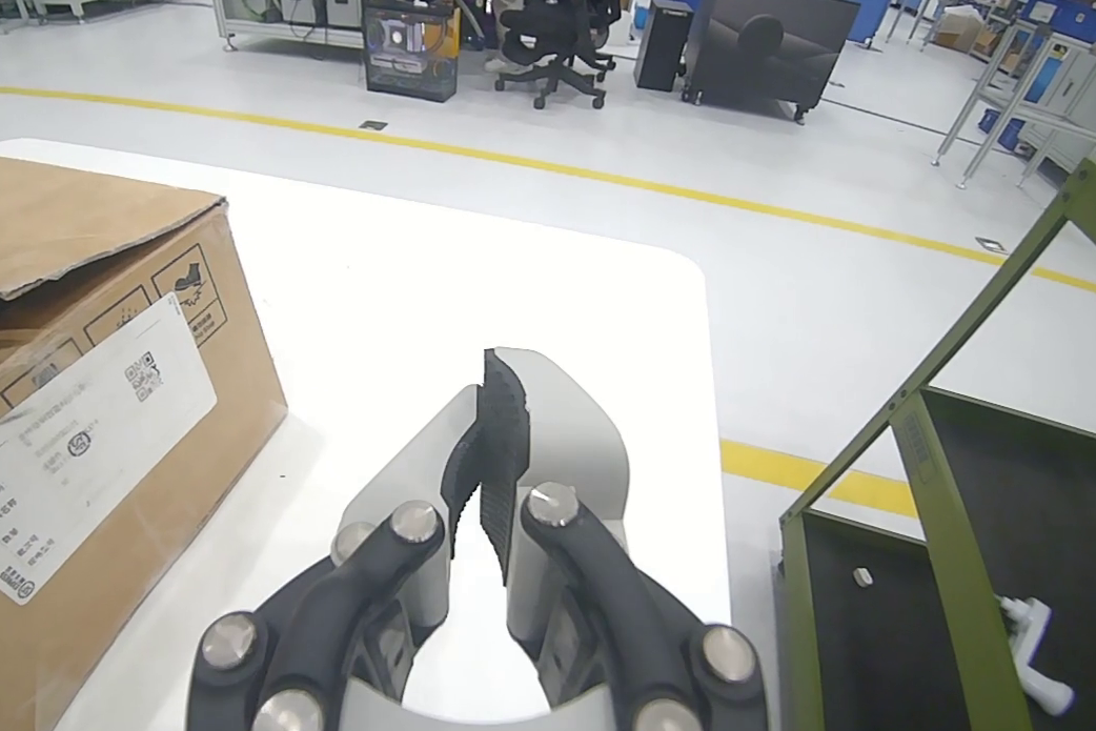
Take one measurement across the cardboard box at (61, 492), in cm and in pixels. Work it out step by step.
Real span ≈ 26.5 cm
Edges: (61, 168), (61, 715)
Span in the image = 715 − 168 = 547 px
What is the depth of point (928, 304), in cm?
167.1
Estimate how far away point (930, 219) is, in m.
2.14
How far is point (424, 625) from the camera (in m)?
0.09
